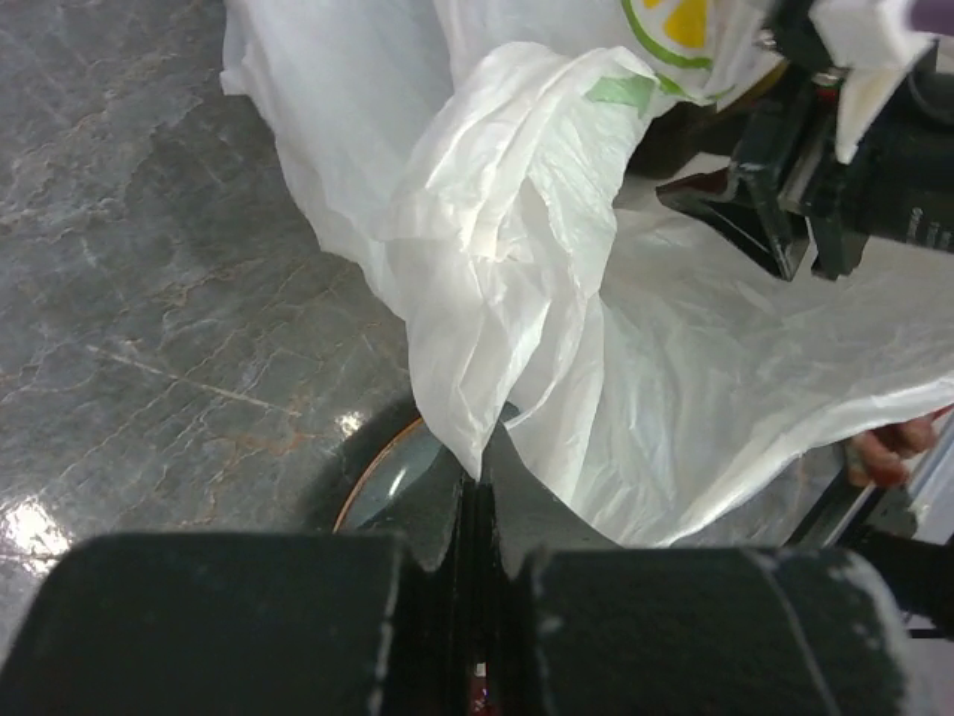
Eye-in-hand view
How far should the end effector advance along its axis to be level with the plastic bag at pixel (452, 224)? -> Approx. 0.026 metres.
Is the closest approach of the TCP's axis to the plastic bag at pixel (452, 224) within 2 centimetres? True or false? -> False.
